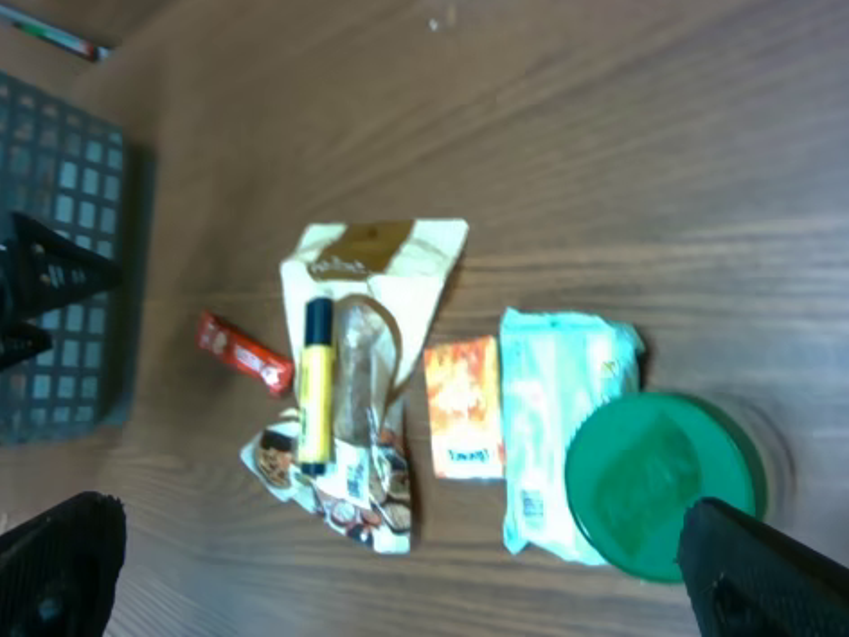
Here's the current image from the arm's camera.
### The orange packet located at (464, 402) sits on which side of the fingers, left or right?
right

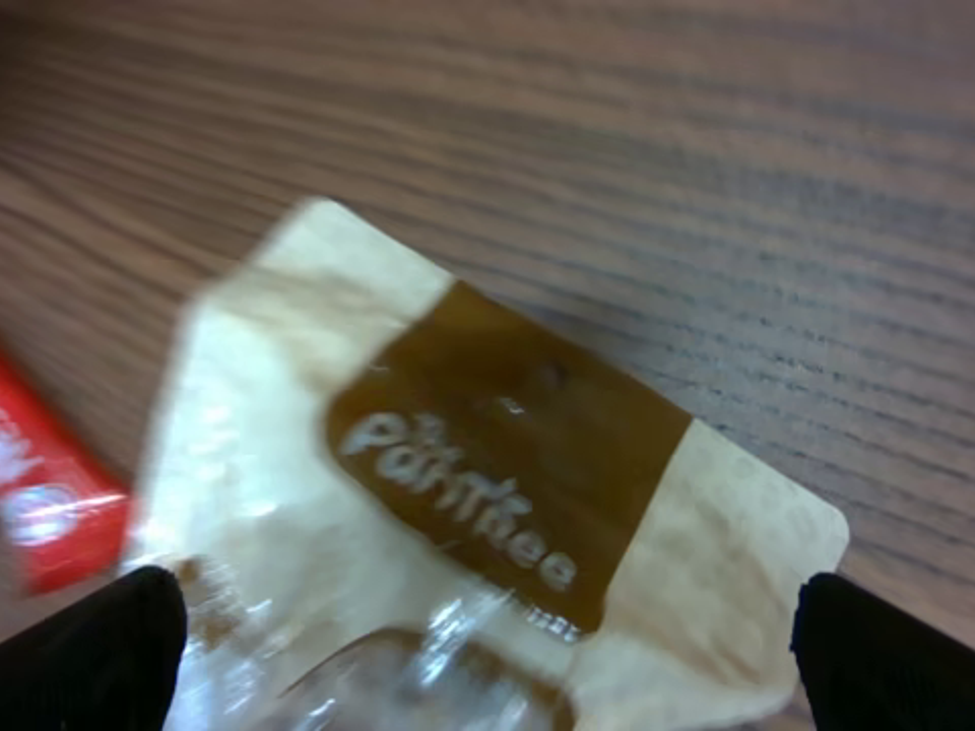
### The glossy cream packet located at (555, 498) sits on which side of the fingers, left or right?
right

